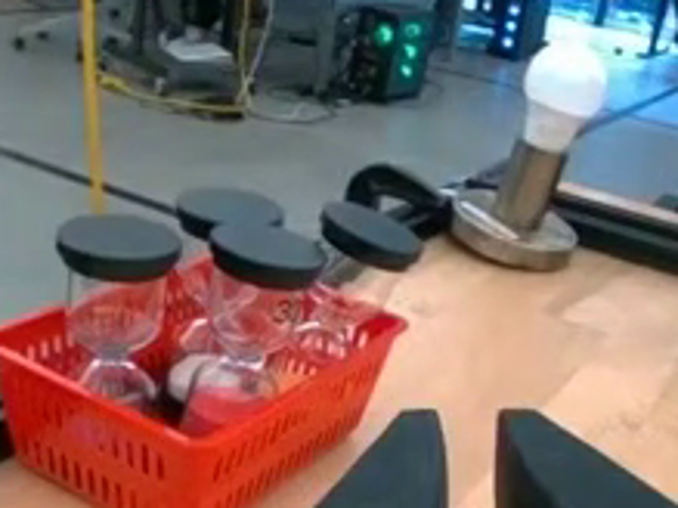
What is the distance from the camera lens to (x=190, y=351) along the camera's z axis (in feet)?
1.340

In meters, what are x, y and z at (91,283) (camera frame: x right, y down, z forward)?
(-0.089, 0.011, 0.366)

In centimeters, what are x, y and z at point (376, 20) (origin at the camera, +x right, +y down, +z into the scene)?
(16.6, -102.8, 443.6)

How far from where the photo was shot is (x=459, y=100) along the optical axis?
496.3 centimetres

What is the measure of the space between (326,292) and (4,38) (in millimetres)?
4715

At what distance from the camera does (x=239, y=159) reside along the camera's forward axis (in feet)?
11.528

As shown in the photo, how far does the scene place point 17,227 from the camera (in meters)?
2.676

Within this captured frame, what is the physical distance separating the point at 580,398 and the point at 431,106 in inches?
168.53

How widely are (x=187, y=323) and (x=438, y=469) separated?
1.103ft

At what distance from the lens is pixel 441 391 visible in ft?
1.687

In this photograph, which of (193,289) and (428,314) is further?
(428,314)

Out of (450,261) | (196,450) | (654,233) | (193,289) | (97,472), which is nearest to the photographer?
(196,450)

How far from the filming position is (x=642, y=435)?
50.1 cm

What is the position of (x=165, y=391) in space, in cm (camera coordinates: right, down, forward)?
(-7.1, 5.7, 41.2)

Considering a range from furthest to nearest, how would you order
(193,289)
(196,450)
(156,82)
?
(156,82)
(193,289)
(196,450)

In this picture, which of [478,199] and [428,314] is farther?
[478,199]

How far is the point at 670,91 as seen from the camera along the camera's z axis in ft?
15.394

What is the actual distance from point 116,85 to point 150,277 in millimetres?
3997

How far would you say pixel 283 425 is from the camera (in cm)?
38.9

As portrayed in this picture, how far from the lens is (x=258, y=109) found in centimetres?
416.6

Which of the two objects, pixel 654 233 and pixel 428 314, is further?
pixel 654 233

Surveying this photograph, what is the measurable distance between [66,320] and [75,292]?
1.12 inches

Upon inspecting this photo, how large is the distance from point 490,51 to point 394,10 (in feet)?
2.928
